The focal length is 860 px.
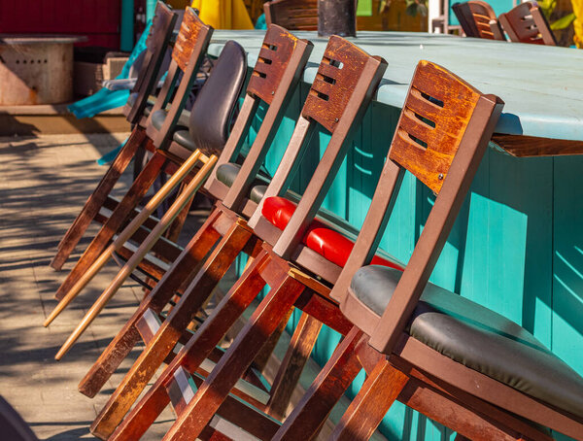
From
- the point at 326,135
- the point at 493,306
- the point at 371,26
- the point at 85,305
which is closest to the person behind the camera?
the point at 493,306

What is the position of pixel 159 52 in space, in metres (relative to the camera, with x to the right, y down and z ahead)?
(-0.56, -0.72, 3.68)

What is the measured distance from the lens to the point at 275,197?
1979 mm

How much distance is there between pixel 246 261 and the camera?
410 cm

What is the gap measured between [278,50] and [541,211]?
0.87 m

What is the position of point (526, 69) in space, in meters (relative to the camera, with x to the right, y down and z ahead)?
(0.59, -0.38, 2.19)

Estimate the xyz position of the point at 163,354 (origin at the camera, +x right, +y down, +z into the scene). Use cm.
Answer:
(-37, 39, 251)

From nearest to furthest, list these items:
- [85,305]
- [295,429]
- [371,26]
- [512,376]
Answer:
[512,376], [295,429], [85,305], [371,26]

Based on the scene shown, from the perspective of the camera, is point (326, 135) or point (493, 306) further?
point (326, 135)

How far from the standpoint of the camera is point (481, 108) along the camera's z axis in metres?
1.30

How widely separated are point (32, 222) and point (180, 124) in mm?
2526

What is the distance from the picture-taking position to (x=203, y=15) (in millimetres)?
6375

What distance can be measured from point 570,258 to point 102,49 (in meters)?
9.65

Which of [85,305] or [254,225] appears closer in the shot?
[254,225]

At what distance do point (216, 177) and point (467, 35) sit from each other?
9.37ft

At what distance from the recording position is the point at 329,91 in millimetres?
1892

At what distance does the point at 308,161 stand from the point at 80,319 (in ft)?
4.45

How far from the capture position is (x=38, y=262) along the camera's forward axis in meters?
4.71

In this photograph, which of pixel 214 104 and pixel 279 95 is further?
pixel 214 104

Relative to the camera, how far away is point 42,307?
4016 mm

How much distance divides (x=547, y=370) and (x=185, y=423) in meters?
0.94

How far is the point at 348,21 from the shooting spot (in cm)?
379

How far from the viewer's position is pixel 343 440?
1.46 meters
